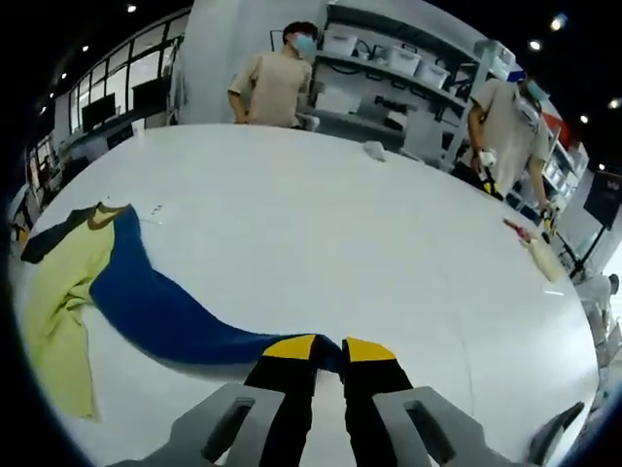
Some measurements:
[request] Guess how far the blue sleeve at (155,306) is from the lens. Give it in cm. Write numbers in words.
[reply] Sixteen centimetres.
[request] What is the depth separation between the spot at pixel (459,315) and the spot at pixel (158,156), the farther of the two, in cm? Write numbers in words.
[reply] Nineteen centimetres.
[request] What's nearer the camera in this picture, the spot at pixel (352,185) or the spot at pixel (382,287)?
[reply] The spot at pixel (382,287).
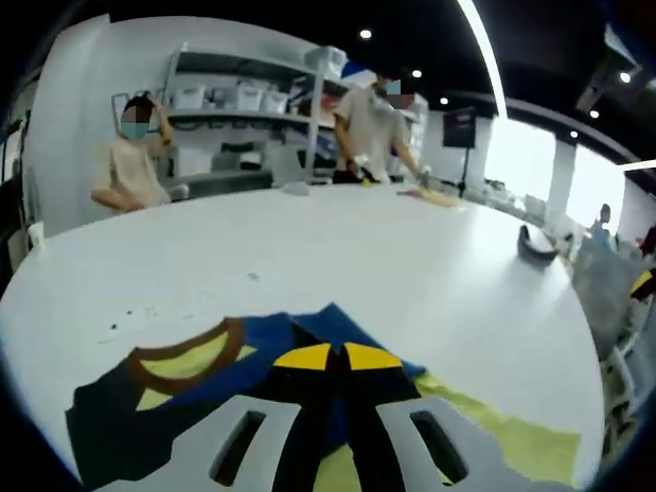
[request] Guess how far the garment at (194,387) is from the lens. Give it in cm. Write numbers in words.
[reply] Fifteen centimetres.
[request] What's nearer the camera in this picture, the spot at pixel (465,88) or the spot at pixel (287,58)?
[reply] The spot at pixel (287,58).
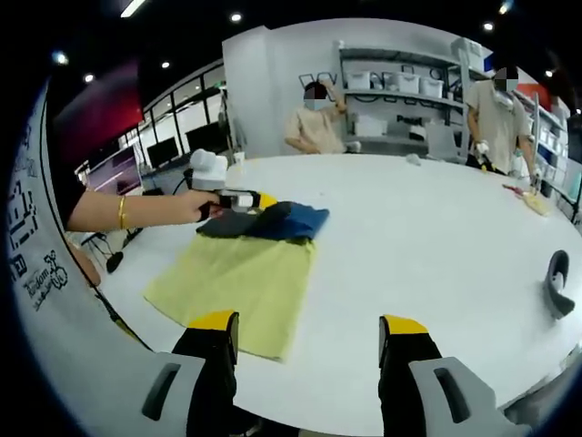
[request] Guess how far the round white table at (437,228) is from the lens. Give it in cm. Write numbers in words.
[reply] Forty-one centimetres.
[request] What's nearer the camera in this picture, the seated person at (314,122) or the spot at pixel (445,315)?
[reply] The spot at pixel (445,315).
